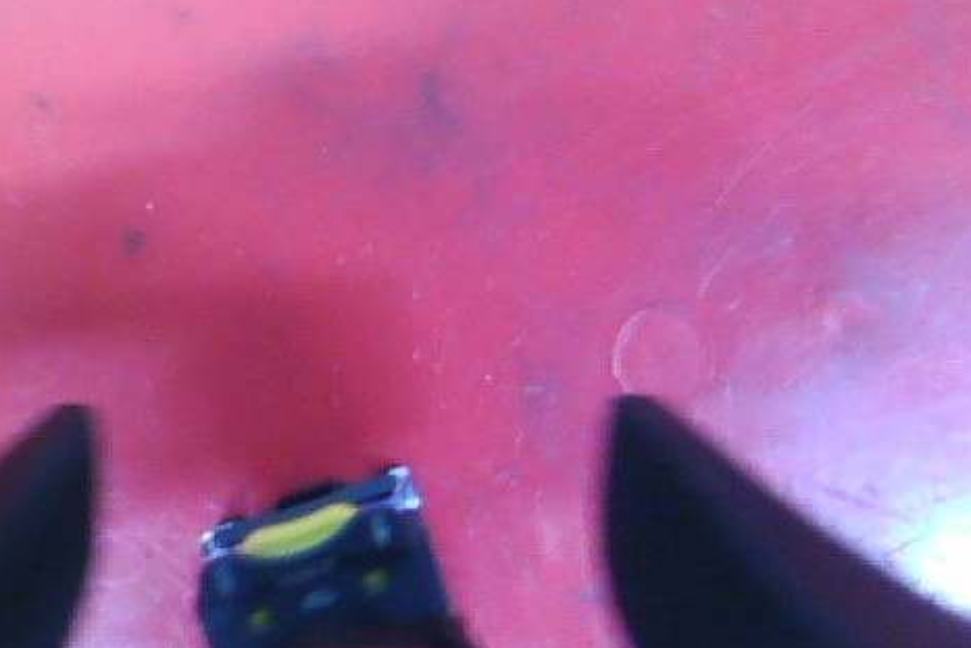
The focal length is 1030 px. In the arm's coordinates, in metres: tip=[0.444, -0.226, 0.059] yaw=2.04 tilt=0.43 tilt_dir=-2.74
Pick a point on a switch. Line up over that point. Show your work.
Switch: pixel (330, 582)
Going straight down, the gripper lands at: (343, 412)
Error right in the picture ≈ -0.002 m
Error up in the picture ≈ -0.022 m
Picture right, in the arm's axes = (cos(yaw), sin(yaw)) = (cos(2.04), sin(2.04)) = (-0.452, 0.892)
Picture up, in the arm's axes = (-sin(yaw), cos(yaw)) = (-0.892, -0.452)
Move = error right × picture right + error up × picture up = -0.002 × (-0.452, 0.892) + (-0.022) × (-0.892, -0.452) = (0.021, 0.008) m
Target = tip + move = (0.444, -0.226) + (0.021, 0.008) = (0.465, -0.218) m
Length of the move = √(0.021² + 0.008²) = 0.022 m
Already lined up (within 0.02 m)? 0.022 ≥ 0.02, so no
